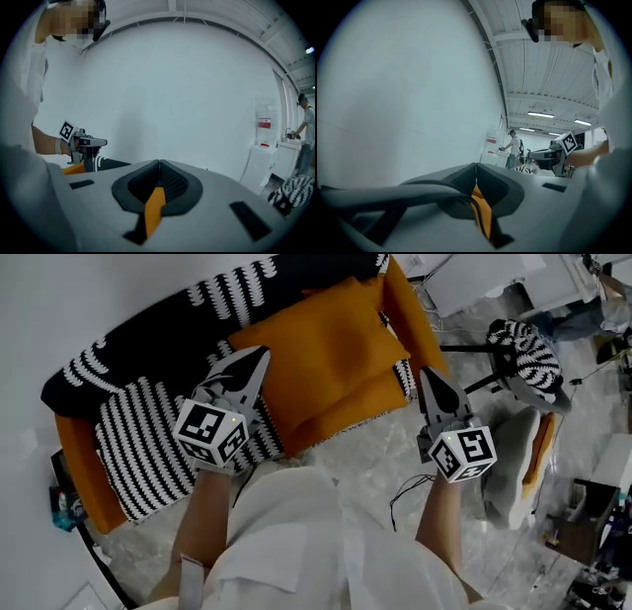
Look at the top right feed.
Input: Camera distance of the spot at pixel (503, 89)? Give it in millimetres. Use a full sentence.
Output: Measured from the camera, the spot at pixel (503, 89) is 2121 mm away.
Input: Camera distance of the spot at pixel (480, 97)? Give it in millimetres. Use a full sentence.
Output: Measured from the camera, the spot at pixel (480, 97) is 1071 mm away.
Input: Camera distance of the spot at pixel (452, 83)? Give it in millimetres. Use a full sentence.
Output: Measured from the camera, the spot at pixel (452, 83) is 576 mm away.
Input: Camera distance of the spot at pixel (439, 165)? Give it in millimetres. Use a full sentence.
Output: Measured from the camera, the spot at pixel (439, 165) is 561 mm away.
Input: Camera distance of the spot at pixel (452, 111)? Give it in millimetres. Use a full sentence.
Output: Measured from the camera, the spot at pixel (452, 111) is 632 mm away.
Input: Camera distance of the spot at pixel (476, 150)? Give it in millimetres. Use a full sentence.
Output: Measured from the camera, the spot at pixel (476, 150) is 1162 mm away.
